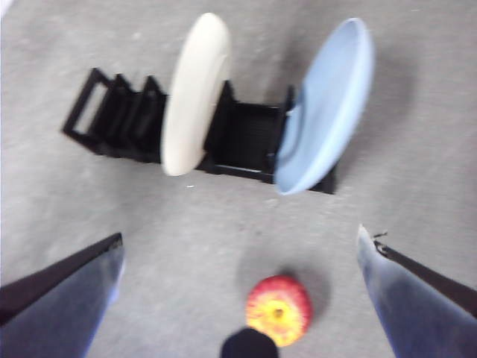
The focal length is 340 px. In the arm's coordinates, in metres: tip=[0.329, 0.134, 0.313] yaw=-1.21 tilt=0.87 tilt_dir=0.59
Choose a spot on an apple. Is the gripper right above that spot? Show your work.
Apple: at (279, 302)
Spot straight below the gripper: (303, 306)
Gap right in the picture: about -0.024 m
Gap up in the picture: about 0.004 m
Picture right, in the arm's axes = (cos(yaw), sin(yaw)) = (cos(-1.21), sin(-1.21)) = (0.353, -0.936)
Picture up, in the arm's axes = (-sin(yaw), cos(yaw)) = (0.936, 0.353)
Move = gap right * picture right + gap up * picture up = -0.024 * (0.353, -0.936) + 0.004 * (0.936, 0.353) = (-0.005, 0.024) m
Target = tip + move = (0.329, 0.134) + (-0.005, 0.024) = (0.324, 0.158) m
Distance to move = sqrt((-0.005)^2 + 0.024^2) = 0.025 m
Lined up (within 0.02 m)? 0.025 >= 0.02, so no
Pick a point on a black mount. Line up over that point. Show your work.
Black mount: at (246, 130)
Spot straight below the gripper: (303, 306)
Gap right in the picture: about -0.069 m
Gap up in the picture: about 0.248 m
Picture right, in the arm's axes = (cos(yaw), sin(yaw)) = (cos(-1.21), sin(-1.21)) = (0.353, -0.936)
Picture up, in the arm's axes = (-sin(yaw), cos(yaw)) = (0.936, 0.353)
Move = gap right * picture right + gap up * picture up = -0.069 * (0.353, -0.936) + 0.248 * (0.936, 0.353) = (0.208, 0.152) m
Target = tip + move = (0.329, 0.134) + (0.208, 0.152) = (0.537, 0.286) m
Distance to move = sqrt(0.208^2 + 0.152^2) = 0.258 m
Lined up before the move (within 0.02 m)? 0.258 >= 0.02, so no
